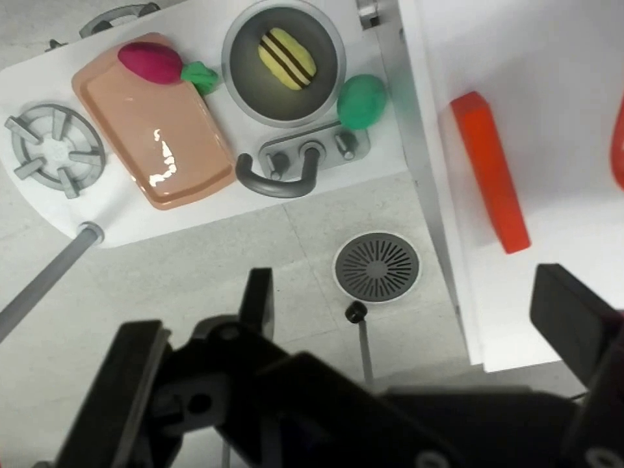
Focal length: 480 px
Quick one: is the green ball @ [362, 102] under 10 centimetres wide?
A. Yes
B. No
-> A
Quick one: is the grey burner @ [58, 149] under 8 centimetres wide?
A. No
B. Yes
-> A
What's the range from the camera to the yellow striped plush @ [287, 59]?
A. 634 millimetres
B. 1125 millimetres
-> A
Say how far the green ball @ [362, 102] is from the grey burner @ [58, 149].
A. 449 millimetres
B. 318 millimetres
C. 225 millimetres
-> A
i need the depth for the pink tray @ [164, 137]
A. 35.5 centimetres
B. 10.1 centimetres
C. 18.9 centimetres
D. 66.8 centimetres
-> D
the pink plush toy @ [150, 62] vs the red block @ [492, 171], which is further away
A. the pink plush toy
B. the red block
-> A
